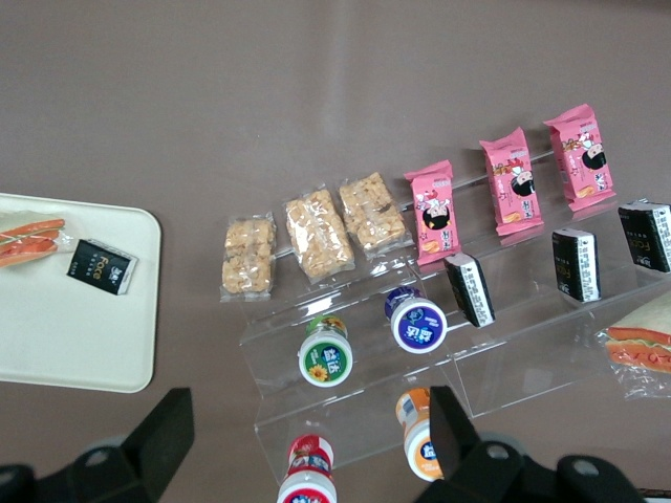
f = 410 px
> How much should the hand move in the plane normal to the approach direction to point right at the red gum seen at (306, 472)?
Left by 2.3 centimeters and down by 17.9 centimeters.
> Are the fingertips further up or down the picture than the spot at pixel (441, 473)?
Up.
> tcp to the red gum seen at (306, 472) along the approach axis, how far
19.8 centimeters.
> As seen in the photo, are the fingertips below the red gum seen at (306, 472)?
No.
